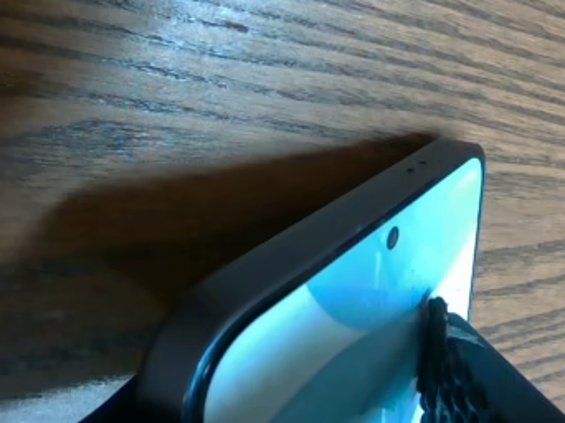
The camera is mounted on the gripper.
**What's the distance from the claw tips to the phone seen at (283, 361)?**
Distance is 0.029 meters.

